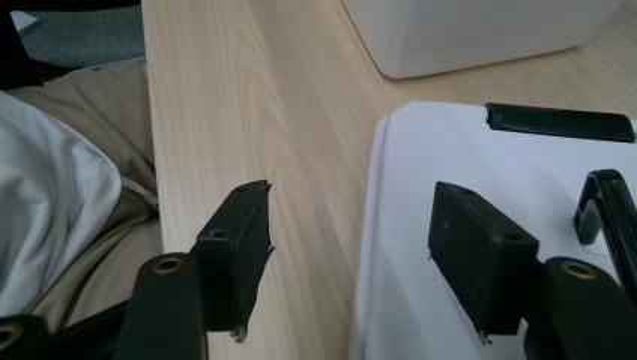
- Can you tell if the spot at pixel (86,102) is closer to the camera than the spot at pixel (227,257)? Reply YES or NO.
- NO
- Can you tell if the spot at pixel (156,147) is closer to the camera than the lid at (481,158)? Reply YES or NO.
- NO
- Can you tell if the spot at pixel (428,84) is closer to the camera than the spot at pixel (343,243)? Reply YES or NO.
- NO
- Can you tell if the spot at pixel (490,123) is closer to the camera than the spot at pixel (191,278)? Reply YES or NO.
- NO
